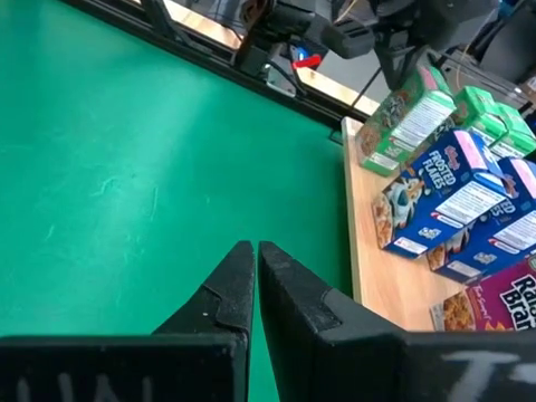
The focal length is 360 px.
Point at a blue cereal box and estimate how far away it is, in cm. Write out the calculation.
Position in the image: (447, 189)
Opposite edges: (377, 235), (490, 154)
Apparent size = sqrt((490 - 377)^2 + (235 - 154)^2) = 139 px
Physical size ≈ 12.7 cm
Distance = focal length * physical size / apparent size = 360 * 12.7 / 139 = 32.9 cm
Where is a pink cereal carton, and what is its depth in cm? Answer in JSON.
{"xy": [532, 297], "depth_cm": 26.7}
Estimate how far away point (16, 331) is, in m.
0.25
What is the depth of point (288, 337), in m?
0.07
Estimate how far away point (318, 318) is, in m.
0.06
